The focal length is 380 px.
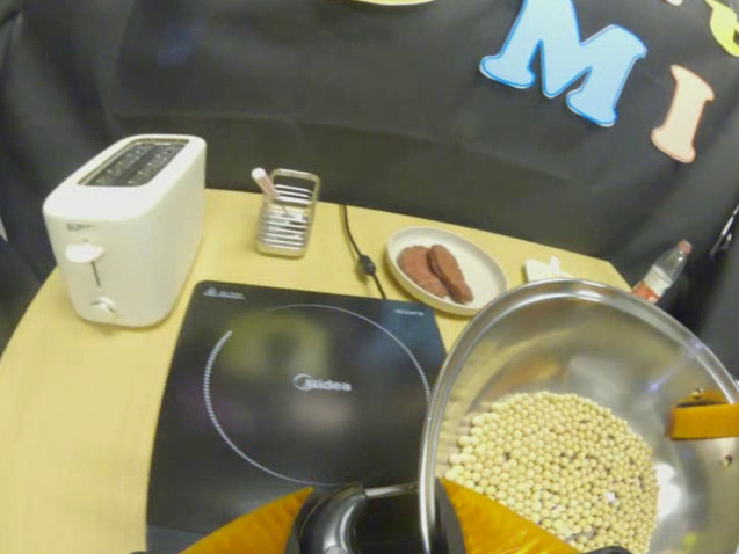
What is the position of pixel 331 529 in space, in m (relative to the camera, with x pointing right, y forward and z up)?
(-0.014, 0.099, -0.098)

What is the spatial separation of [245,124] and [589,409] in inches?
17.30

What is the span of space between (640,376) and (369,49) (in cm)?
41.9

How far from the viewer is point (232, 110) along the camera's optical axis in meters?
0.332

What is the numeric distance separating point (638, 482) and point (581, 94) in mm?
461

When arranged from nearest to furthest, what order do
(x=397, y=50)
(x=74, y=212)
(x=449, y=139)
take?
(x=74, y=212)
(x=397, y=50)
(x=449, y=139)

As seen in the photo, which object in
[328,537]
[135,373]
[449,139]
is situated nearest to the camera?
[328,537]

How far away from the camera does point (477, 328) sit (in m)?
0.187

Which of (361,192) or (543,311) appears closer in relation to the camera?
(543,311)

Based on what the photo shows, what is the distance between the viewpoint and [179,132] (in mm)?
336

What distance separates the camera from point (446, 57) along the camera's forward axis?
0.313m

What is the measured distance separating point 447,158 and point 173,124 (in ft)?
1.015

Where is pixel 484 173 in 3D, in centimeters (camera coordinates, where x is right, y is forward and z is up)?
(13.8, 42.2, 14.6)

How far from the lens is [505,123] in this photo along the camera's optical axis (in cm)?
37.3

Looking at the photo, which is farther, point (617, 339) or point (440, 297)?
point (440, 297)

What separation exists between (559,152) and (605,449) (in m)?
0.386

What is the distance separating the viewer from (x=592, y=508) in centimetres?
16.6

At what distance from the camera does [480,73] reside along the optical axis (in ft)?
1.073

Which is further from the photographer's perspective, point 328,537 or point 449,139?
point 449,139

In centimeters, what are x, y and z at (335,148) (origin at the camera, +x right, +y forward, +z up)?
(-3.7, 38.3, 16.0)

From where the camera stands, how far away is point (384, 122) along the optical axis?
365 millimetres

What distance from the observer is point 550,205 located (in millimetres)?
467

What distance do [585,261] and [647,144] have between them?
0.243m
